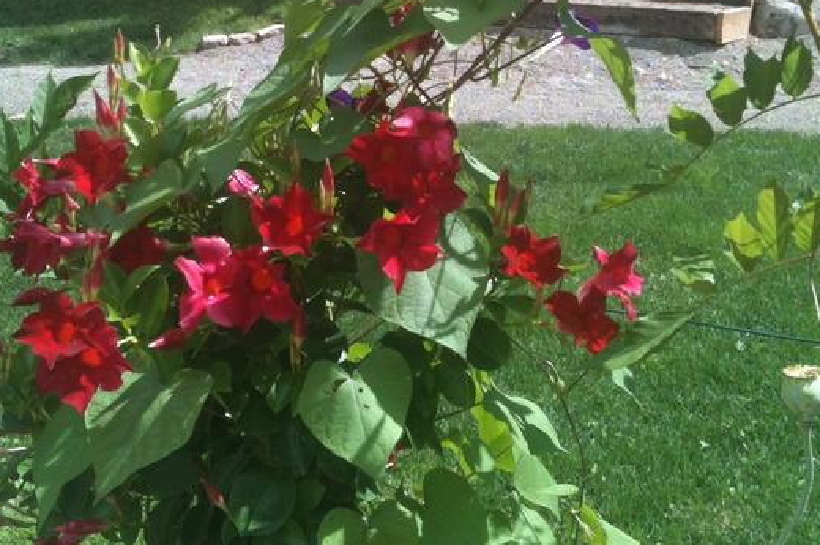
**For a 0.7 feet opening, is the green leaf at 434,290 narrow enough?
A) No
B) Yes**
B

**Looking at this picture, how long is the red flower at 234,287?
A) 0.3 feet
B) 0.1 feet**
A

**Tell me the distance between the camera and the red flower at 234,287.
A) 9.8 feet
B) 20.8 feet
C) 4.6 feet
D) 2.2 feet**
C

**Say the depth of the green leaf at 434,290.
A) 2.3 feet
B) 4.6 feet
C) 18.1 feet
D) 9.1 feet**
B

